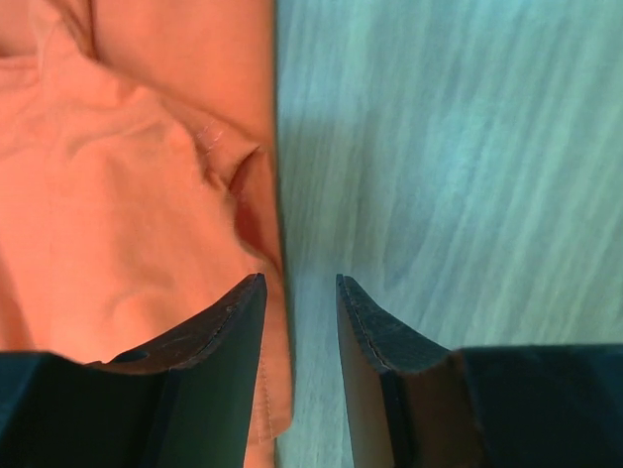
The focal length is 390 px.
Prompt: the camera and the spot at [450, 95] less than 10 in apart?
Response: yes

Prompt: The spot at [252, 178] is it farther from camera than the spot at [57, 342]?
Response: no

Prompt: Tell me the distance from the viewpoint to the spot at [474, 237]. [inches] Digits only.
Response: 5.9

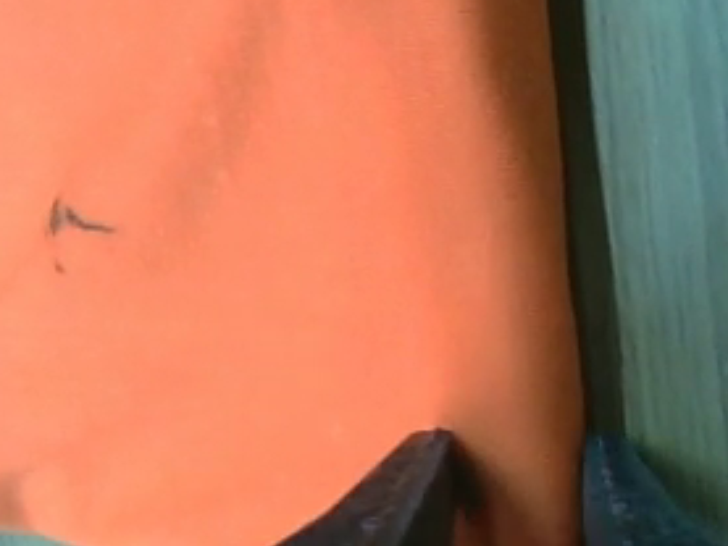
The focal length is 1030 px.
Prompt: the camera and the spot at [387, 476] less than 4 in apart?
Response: no

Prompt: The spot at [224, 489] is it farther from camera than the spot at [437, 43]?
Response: yes

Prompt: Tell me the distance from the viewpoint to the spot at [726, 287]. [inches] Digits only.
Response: 5.1

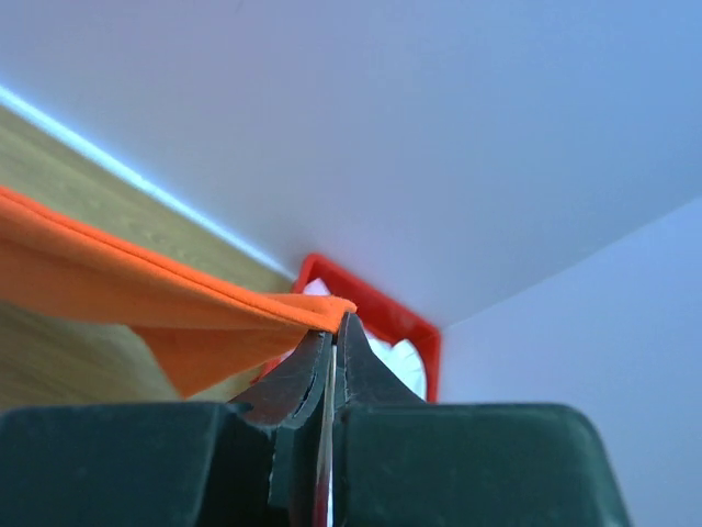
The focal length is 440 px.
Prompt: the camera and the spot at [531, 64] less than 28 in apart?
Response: yes

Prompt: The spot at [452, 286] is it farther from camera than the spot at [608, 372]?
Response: yes

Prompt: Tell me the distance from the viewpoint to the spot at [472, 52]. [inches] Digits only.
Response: 17.2

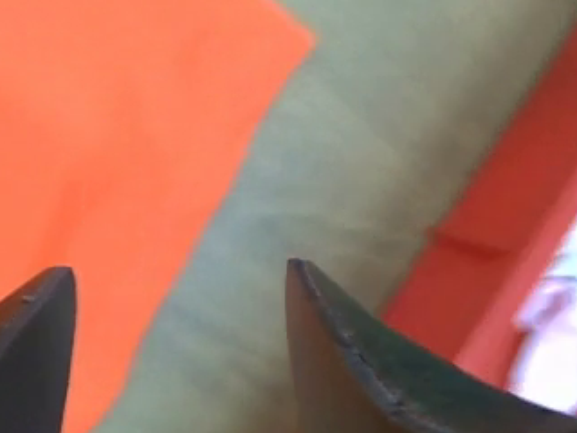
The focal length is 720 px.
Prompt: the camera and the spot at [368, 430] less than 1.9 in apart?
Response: no

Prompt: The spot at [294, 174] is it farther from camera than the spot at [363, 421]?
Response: yes

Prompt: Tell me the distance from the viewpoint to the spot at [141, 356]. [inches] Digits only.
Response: 11.6

